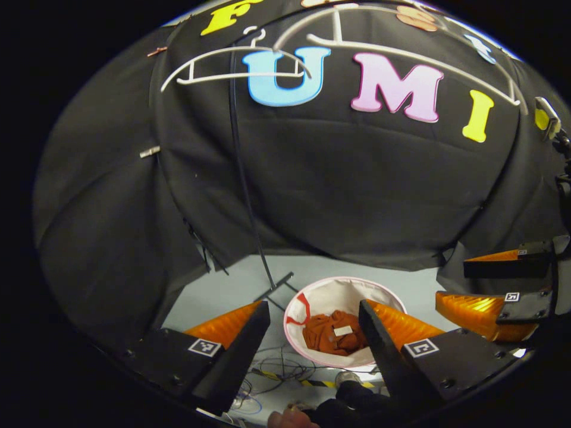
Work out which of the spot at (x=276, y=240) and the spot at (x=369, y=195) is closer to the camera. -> spot at (x=369, y=195)
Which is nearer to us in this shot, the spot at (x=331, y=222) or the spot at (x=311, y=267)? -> spot at (x=331, y=222)
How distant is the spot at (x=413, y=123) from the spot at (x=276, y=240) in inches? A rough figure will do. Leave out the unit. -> 39
